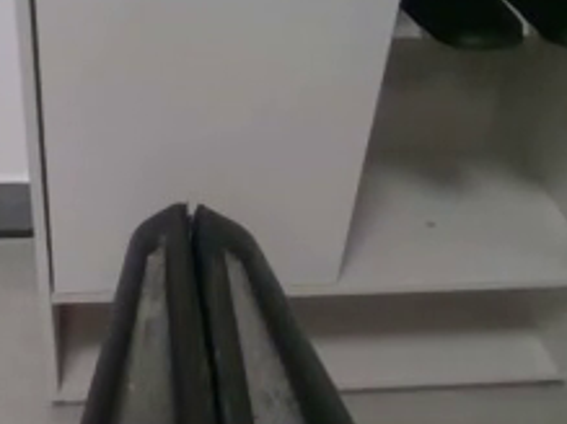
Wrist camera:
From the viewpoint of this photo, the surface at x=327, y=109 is 62.6 cm away.
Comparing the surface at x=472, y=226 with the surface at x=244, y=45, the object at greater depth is the surface at x=472, y=226.
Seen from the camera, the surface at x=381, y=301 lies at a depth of 92.1 cm.
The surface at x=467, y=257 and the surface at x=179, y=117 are 33.0 cm apart.
